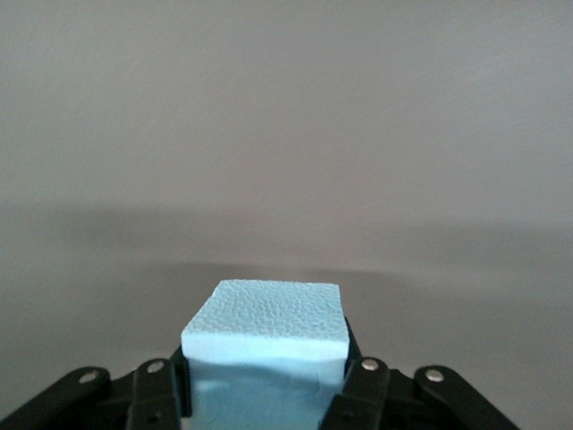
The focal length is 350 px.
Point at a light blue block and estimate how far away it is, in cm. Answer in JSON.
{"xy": [265, 344], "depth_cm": 12.0}
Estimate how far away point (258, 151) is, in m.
0.248
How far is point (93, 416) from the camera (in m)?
0.101
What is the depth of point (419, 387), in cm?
10.6
